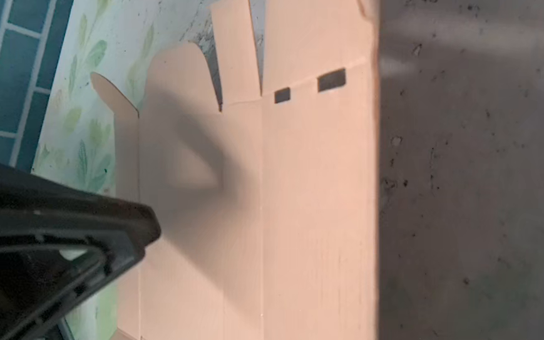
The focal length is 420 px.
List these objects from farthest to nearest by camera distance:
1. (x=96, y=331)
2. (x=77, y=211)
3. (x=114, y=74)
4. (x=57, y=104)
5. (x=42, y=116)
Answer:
(x=42, y=116), (x=57, y=104), (x=114, y=74), (x=96, y=331), (x=77, y=211)

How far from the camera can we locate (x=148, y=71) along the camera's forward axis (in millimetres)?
356

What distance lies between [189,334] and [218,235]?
5.9 cm

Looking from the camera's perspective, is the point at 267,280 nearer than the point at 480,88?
No

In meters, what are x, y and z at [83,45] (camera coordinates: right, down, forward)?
(-0.192, -0.124, 0.516)

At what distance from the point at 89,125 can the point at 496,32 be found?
406mm

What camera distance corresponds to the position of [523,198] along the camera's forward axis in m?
0.125

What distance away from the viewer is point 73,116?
505mm

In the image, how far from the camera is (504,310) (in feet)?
0.409

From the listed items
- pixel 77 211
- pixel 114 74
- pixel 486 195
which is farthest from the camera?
pixel 114 74

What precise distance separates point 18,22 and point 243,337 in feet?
1.793

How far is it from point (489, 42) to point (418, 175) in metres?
0.053

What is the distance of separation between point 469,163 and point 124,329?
11.12 inches

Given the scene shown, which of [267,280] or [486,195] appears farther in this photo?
[267,280]

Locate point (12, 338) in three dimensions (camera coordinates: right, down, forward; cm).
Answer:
(-9.6, 6.1, 18.8)

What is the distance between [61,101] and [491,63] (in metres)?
0.513

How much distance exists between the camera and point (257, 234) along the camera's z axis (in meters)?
0.211

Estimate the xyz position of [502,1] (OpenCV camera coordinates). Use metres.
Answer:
(0.083, -0.057, 0.140)

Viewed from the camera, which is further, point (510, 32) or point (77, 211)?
point (77, 211)

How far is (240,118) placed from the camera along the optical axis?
23.9 centimetres

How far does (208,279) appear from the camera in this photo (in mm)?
248

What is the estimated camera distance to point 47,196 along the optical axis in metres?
0.194

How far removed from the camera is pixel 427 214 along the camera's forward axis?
0.153 meters
